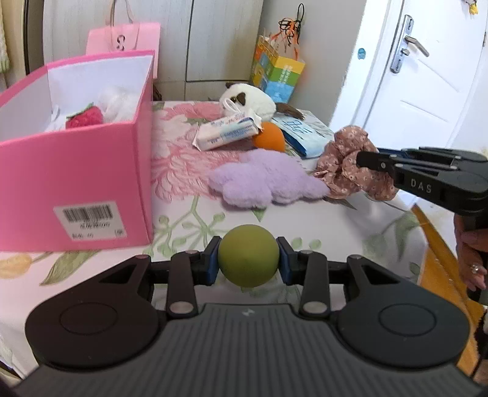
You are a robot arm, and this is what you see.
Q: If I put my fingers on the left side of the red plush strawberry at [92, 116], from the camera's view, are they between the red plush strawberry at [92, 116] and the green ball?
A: no
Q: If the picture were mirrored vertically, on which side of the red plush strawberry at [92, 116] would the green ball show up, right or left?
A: right
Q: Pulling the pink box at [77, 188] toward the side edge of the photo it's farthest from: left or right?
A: right
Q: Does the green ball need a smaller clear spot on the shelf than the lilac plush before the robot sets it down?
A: yes
